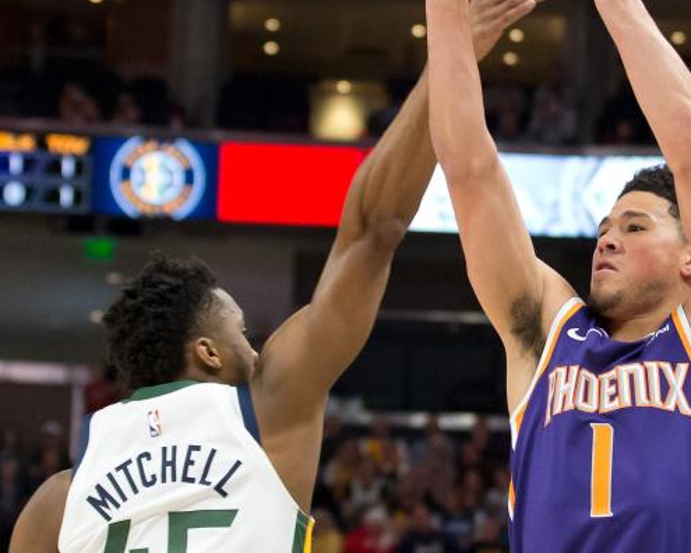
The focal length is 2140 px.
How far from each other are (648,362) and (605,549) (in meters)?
0.44

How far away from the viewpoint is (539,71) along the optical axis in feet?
107

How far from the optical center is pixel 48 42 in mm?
30482

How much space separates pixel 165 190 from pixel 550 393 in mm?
21642

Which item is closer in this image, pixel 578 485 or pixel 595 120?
pixel 578 485

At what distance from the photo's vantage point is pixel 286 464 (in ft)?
16.4

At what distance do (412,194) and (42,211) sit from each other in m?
21.3

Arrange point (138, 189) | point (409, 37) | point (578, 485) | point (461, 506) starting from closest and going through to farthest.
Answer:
point (578, 485), point (461, 506), point (138, 189), point (409, 37)

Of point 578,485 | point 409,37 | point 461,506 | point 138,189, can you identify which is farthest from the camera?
point 409,37

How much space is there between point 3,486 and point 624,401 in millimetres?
15786

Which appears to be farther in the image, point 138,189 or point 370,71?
point 370,71

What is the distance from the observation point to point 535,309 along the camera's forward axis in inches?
196

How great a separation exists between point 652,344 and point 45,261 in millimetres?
24865

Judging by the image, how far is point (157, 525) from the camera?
4.89 metres

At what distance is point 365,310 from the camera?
5.03 m

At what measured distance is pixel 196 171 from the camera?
1038 inches

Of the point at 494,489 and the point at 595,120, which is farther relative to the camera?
the point at 595,120

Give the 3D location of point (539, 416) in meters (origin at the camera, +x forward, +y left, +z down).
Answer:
(4.81, -0.44, 0.32)

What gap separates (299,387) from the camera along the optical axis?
196 inches

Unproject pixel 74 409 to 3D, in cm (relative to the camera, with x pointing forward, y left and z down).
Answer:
(2299, 287, 142)

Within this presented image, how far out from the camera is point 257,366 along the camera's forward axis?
16.6ft

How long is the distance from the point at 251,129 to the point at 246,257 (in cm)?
208

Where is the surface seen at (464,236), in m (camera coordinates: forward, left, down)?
(5.01, -0.28, -0.09)
